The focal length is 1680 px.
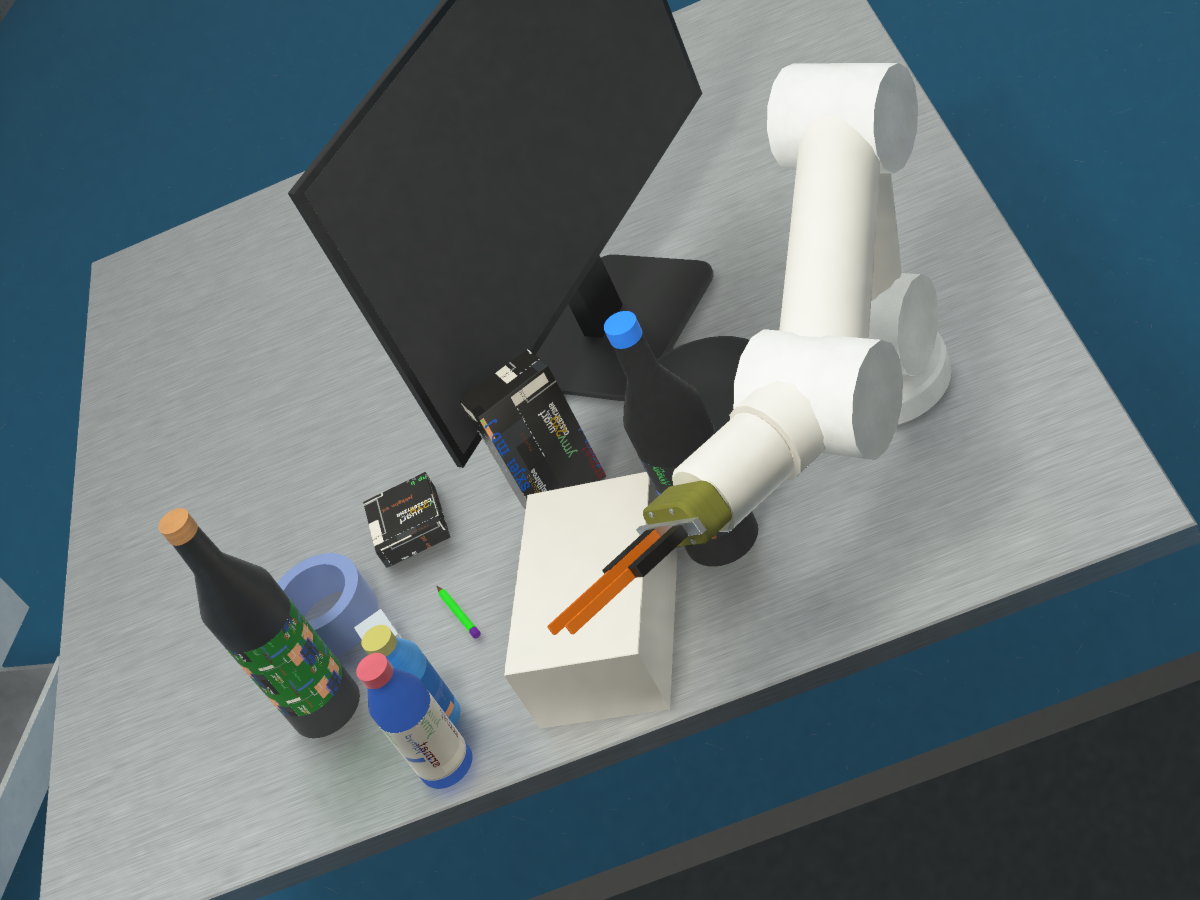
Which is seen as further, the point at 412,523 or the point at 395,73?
the point at 412,523

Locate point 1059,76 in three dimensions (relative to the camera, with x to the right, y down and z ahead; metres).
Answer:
(0.867, -0.704, 3.160)

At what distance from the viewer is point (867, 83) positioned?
1.509 m

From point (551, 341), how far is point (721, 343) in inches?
9.34

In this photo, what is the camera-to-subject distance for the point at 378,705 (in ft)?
4.927

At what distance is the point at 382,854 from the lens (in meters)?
2.497

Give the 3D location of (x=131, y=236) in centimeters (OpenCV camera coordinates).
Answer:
(-111.5, -50.8, 398.8)

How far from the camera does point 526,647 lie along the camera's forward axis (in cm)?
154.0

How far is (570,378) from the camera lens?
1.899 metres

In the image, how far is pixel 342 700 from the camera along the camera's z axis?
1.669 metres

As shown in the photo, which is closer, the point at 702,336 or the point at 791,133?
the point at 791,133

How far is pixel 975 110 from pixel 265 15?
2.171m

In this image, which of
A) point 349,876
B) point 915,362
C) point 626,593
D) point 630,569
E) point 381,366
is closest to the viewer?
point 630,569

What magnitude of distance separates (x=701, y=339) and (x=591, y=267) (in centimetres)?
16.4

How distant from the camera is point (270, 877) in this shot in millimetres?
1589

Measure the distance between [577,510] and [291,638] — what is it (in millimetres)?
300

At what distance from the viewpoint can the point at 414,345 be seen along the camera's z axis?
1.635 meters

